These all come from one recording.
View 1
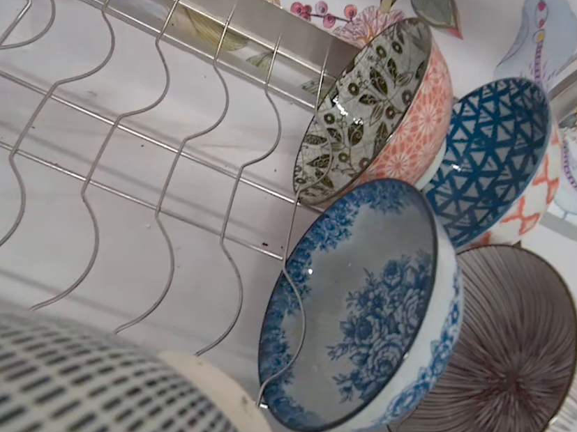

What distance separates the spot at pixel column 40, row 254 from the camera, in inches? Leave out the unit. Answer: 10.2
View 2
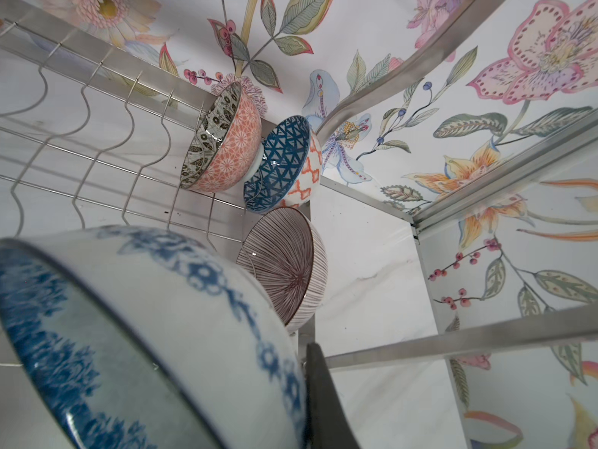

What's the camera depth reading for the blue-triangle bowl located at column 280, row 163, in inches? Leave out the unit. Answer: 12.7
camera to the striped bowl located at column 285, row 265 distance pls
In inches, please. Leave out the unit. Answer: 10.7
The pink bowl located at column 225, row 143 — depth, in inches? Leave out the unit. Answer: 8.5
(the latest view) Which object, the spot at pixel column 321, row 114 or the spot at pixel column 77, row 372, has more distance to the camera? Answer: spot at pixel column 321, row 114
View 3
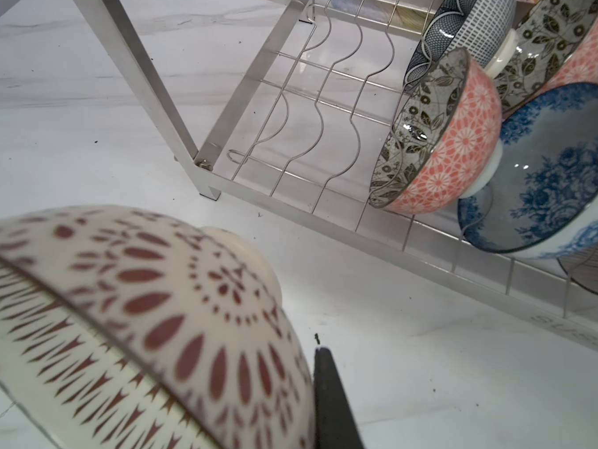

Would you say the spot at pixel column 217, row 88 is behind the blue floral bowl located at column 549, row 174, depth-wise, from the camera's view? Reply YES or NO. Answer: YES.
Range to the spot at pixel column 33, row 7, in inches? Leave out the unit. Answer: 16.2
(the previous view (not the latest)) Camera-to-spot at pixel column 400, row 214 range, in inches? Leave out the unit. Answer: 22.8
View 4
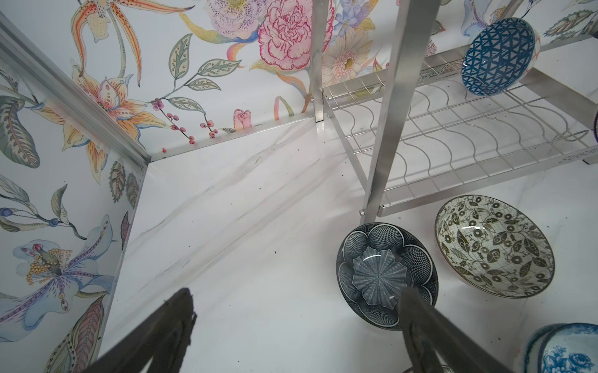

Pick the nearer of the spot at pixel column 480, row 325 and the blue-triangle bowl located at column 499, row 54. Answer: spot at pixel column 480, row 325
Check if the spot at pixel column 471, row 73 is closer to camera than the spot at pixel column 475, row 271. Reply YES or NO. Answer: NO.
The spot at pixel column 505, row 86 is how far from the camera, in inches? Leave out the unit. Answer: 14.5
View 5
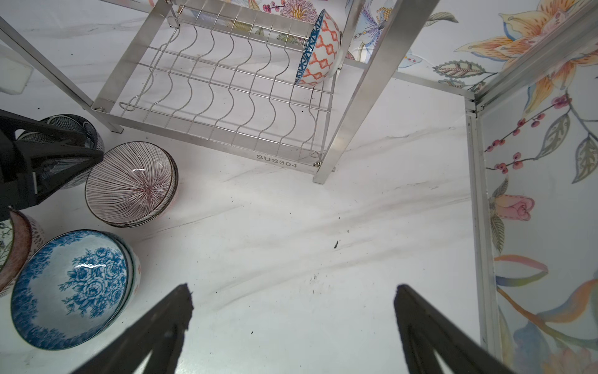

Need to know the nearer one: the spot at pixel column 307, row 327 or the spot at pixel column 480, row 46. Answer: spot at pixel column 307, row 327
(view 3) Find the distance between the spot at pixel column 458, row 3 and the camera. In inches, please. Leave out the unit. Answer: 10.9
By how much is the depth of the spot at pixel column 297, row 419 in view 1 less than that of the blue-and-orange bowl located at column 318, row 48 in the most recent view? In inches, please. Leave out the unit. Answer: 4.7
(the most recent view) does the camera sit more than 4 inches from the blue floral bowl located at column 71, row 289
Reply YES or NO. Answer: YES.
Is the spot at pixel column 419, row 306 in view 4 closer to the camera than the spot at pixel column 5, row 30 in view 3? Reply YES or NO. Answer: YES.
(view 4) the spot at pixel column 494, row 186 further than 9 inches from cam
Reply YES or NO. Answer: YES.
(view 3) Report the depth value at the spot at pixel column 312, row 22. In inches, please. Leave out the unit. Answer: 14.7
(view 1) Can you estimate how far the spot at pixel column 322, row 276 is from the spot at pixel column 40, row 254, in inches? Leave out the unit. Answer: 6.2
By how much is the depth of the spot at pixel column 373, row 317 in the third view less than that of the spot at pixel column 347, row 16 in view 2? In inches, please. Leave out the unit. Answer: 1.8
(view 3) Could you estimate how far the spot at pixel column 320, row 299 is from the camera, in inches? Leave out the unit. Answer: 10.4
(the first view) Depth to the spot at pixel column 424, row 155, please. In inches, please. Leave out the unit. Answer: 10.0
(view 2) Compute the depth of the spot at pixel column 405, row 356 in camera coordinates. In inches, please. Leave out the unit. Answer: 6.4
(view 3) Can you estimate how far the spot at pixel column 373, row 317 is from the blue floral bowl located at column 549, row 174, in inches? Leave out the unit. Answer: 6.9
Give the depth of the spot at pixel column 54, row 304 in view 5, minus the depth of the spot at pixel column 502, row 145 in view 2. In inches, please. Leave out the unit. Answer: -7.3
